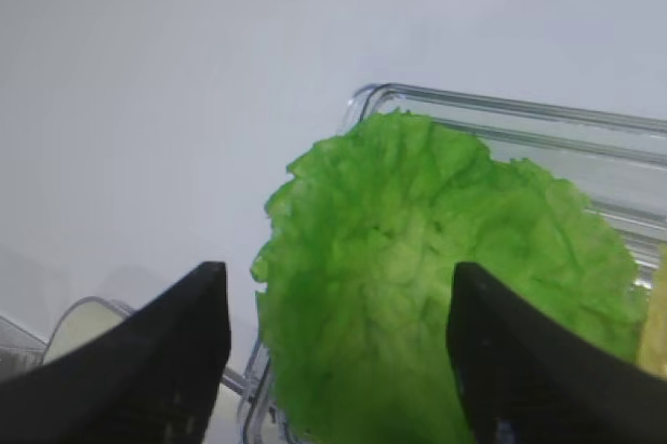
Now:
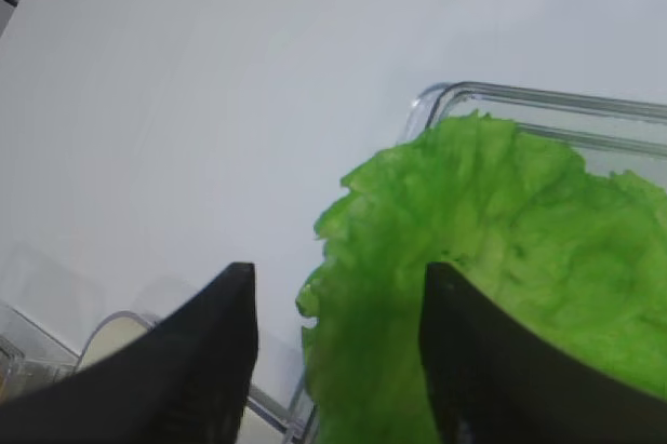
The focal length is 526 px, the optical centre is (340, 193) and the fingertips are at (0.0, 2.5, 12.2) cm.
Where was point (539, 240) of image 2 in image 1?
[454, 216]
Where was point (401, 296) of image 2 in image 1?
[337, 263]
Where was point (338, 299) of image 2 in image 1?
[284, 264]
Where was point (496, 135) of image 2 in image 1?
[416, 129]
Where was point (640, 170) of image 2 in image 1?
[534, 157]
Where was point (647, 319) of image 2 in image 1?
[537, 278]
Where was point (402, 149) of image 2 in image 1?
[336, 140]
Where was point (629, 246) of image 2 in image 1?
[524, 220]
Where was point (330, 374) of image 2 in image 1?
[279, 327]
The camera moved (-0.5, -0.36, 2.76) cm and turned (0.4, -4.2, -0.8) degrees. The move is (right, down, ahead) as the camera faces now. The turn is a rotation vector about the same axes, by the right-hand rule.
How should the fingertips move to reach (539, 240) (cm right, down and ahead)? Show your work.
In image 1: (454, 216)
Lens distortion: small
With the camera's turn undone = (454, 216) rotated by (-0.4, 4.2, 0.8) degrees = (495, 222)
Shift in x = 495 - 539 = -44 px
Pixels from centre = 495 - 340 = 155 px
Depth = (focal length * move right - pixels from centre * move ahead) / shift = (526 * (-0.5) - 155 * 2.76) / (-44) = (-263 - 427.8) / (-44) = -690.8 / (-44) = 15.7 cm
Right of the camera = (x - centre x) * depth / focal length = (539 - 340) * 15.7 / 526 = 5.9 cm
Down from the camera = (y - centre y) * depth / focal length = (240 - 193) * 15.7 / 526 = 1.4 cm
From the fingertips = (right, down, depth) - fingertips = (5.9, 1.4, 15.7) - (0.0, 2.5, 12.2) = (5.9, -1.1, 3.5) cm
If I closed now, would that point be between the fingertips? no
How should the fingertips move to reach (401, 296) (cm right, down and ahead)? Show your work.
In image 1: (337, 263)
Lens distortion: small
With the camera's turn undone = (337, 263) rotated by (-0.4, 4.2, 0.8) degrees = (375, 267)
Shift in y = 267 - 296 = -29 px
Pixels from centre = 267 - 193 = 74 px
Depth = (focal length * move down - pixels from centre * move ahead) / shift = (526 * (-0.36) - 74 * 2.76) / (-29) = (-189.36 - 204.24) / (-29) = -393.6 / (-29) = 13.6 cm
Right of the camera = (x - centre x) * depth / focal length = (401 - 340) * 13.6 / 526 = 1.6 cm
Down from the camera = (y - centre y) * depth / focal length = (296 - 193) * 13.6 / 526 = 2.7 cm
From the fingertips = (right, down, depth) - fingertips = (1.6, 2.7, 13.6) - (0.0, 2.5, 12.2) = (1.6, 0.2, 1.4) cm
If I closed now, would that point be between the fingertips? maybe
